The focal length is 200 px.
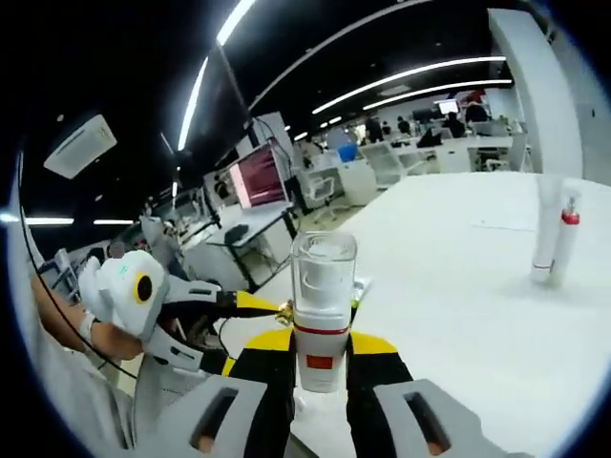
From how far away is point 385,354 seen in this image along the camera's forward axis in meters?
0.077

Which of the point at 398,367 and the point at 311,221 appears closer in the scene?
the point at 398,367

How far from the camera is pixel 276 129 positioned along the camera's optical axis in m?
4.279

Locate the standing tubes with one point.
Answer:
(554, 232)

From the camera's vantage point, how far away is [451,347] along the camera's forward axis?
0.200 metres

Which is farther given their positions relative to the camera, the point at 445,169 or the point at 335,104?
the point at 335,104

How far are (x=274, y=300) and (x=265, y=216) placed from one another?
0.332m

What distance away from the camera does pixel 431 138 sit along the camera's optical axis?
6.591ft

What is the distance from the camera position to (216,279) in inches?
60.26

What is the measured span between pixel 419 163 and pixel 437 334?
1987 millimetres

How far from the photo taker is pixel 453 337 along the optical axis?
0.211 metres

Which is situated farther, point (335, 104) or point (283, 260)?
point (335, 104)

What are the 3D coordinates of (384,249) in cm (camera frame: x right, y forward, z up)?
(16.4, 48.6, -2.5)

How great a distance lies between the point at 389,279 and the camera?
0.385 meters

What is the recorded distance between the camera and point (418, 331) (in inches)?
9.82

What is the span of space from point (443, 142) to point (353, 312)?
2820 millimetres

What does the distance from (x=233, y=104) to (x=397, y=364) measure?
63.6 centimetres

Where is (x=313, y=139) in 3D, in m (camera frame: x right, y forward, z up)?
(-0.122, 4.752, 2.564)
